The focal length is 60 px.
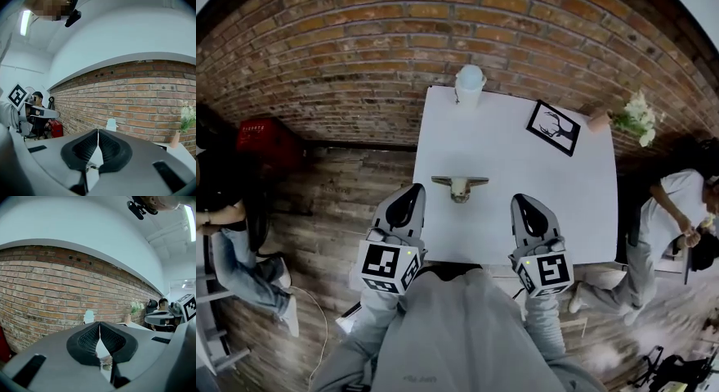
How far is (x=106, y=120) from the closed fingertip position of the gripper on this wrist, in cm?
47.5

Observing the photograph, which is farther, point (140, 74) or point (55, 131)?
point (55, 131)

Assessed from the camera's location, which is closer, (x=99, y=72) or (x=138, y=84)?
(x=138, y=84)

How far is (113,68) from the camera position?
1.804 feet

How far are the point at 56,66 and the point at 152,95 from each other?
2.03 metres

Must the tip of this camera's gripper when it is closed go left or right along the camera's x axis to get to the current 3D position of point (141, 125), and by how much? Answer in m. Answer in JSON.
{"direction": "right", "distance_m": 0.349}

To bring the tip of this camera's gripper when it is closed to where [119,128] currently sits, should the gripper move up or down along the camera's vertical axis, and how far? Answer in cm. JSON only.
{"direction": "down", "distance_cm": 22.1}

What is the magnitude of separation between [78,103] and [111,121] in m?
0.56

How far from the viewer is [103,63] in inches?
19.87

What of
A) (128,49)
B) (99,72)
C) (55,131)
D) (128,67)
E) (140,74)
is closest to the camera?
(128,49)

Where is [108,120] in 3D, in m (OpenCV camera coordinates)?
(0.087, 0.180, 0.443)

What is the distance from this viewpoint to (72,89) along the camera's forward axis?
0.94 m

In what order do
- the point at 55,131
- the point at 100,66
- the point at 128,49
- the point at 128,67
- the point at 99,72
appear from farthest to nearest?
the point at 55,131
the point at 99,72
the point at 100,66
the point at 128,67
the point at 128,49

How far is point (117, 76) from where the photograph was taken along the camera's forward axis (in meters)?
0.52

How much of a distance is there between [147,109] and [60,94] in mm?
1554

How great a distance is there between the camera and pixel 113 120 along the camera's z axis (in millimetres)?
426

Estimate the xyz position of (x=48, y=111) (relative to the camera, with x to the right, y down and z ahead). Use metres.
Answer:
(-0.172, 0.048, 0.163)

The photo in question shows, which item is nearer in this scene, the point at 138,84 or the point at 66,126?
the point at 138,84

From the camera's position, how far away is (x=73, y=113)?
2.837ft

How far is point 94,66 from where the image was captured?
0.54 meters

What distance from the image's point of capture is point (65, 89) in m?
1.11

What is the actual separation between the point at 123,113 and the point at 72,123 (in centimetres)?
81.6

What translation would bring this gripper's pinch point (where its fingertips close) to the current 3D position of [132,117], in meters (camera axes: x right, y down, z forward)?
(0.281, 0.107, 0.312)

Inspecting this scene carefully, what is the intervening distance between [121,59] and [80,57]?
0.52m

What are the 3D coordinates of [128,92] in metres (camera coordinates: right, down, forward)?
(0.260, -0.044, 0.453)

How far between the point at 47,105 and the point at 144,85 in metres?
2.80

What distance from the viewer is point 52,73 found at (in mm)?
1414
